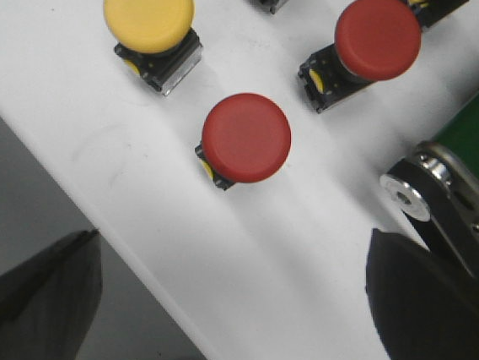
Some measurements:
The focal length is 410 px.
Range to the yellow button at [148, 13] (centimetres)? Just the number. 17.5
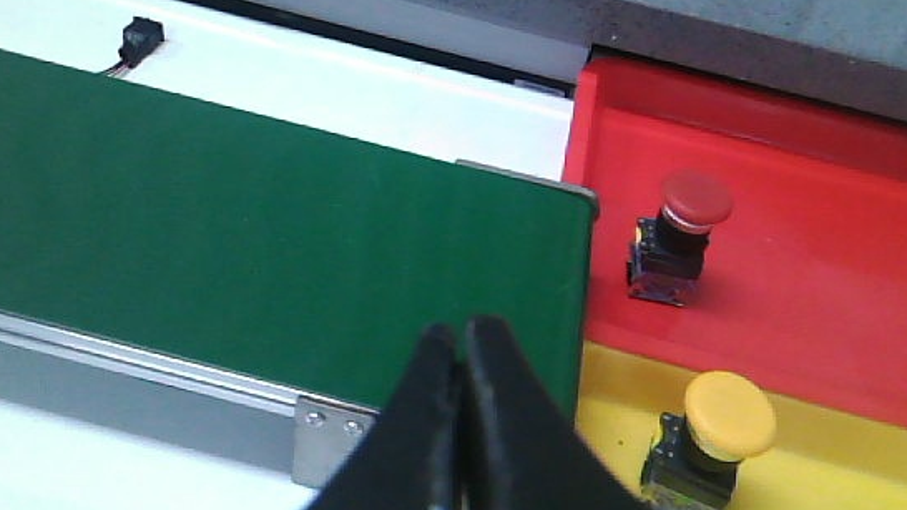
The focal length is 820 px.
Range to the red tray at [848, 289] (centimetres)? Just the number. 50.3
